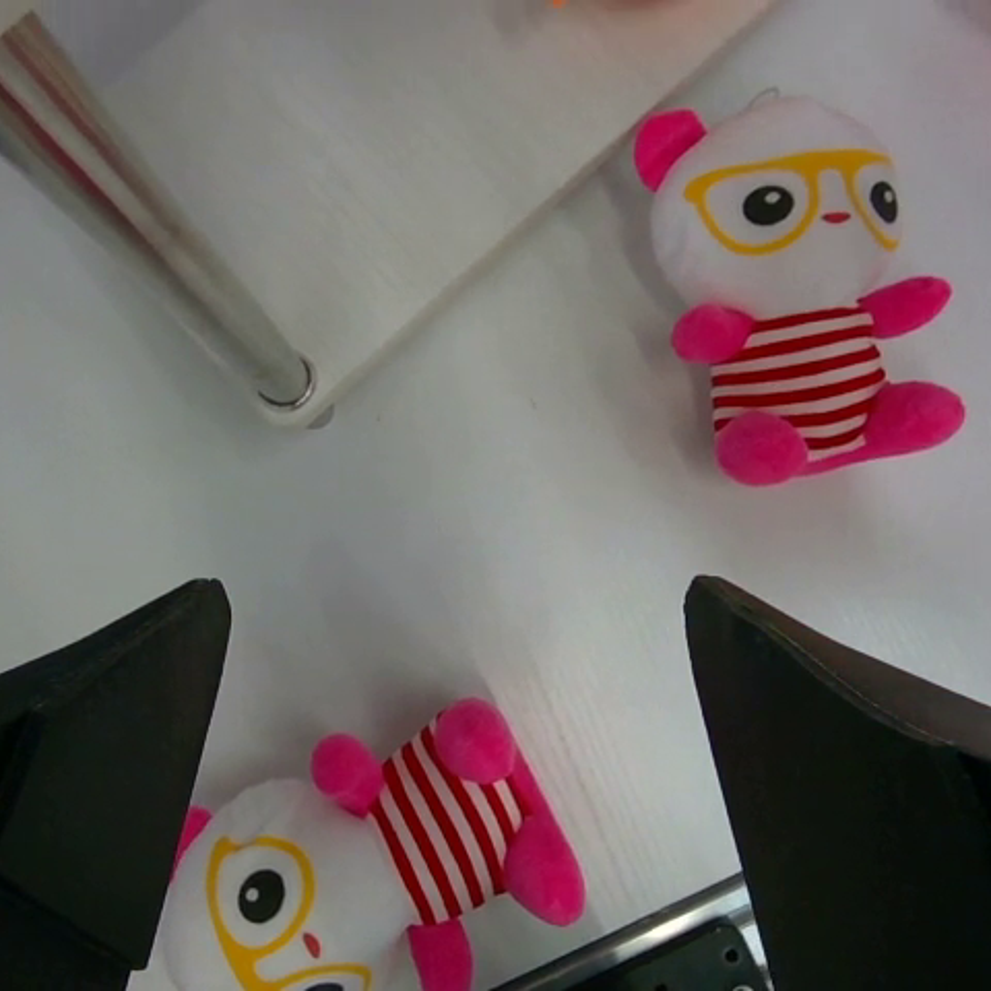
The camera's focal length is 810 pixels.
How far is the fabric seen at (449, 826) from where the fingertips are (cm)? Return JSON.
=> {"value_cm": 25.2}
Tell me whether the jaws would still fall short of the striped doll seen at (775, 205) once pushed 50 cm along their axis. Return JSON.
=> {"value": false}
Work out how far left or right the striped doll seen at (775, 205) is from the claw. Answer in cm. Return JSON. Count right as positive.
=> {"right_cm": 14.9}
